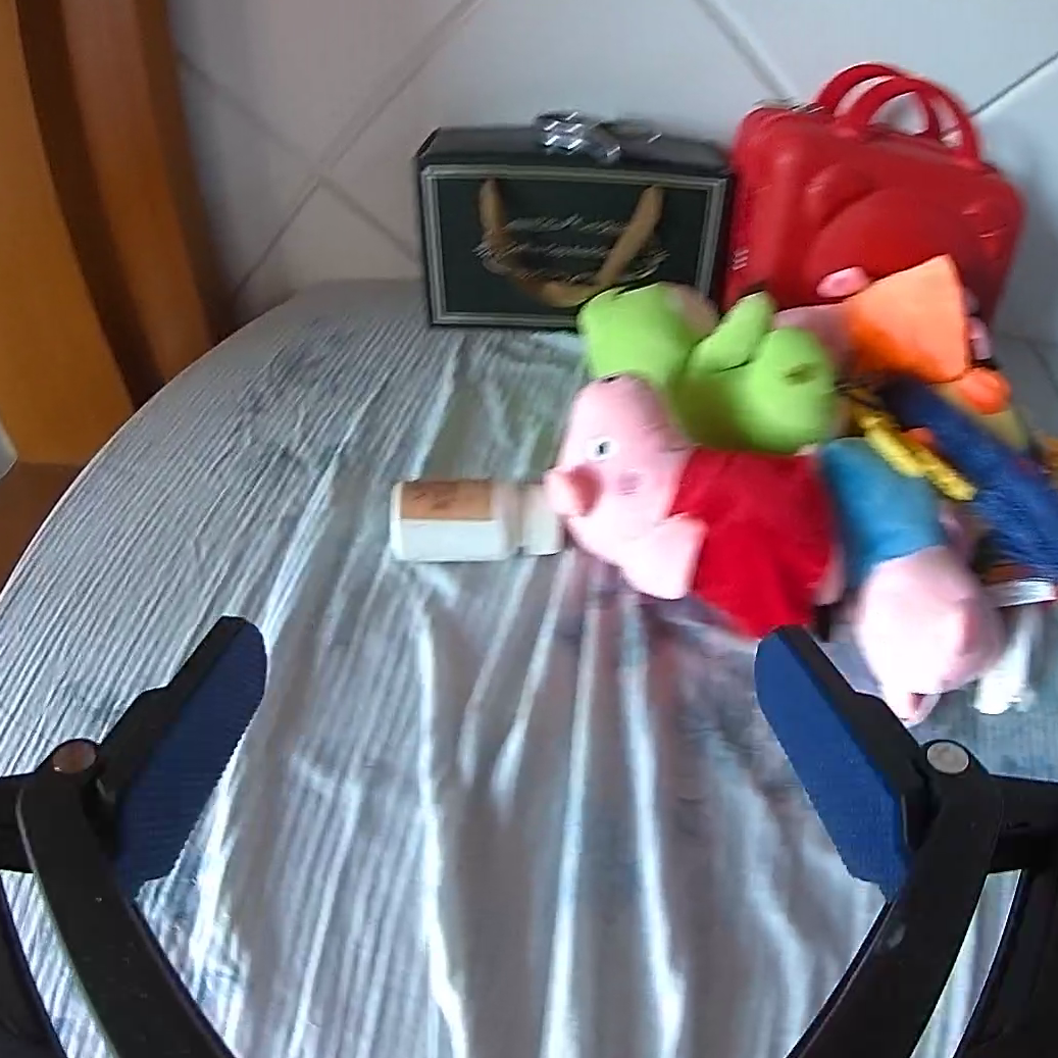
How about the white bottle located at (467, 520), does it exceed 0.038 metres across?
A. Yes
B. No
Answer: A.
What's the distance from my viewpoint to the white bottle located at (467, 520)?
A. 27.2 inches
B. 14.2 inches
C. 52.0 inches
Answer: B.
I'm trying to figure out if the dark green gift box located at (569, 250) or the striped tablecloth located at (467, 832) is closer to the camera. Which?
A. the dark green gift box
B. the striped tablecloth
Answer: B.
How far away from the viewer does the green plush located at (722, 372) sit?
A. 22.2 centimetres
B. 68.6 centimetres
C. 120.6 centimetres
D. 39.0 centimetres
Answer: D.
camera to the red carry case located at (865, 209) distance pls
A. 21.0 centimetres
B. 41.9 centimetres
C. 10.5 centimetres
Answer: B.
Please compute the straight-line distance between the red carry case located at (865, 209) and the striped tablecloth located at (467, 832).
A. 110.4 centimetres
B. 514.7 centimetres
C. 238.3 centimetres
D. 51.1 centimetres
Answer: D.
